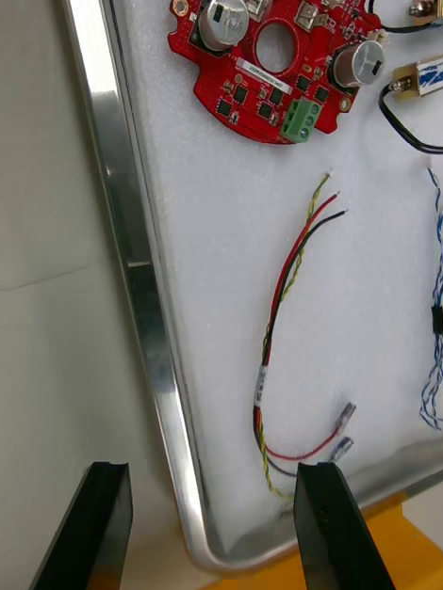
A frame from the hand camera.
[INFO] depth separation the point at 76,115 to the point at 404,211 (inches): 2.6
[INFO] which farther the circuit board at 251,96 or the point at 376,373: point at 376,373
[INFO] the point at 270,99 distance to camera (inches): 6.4
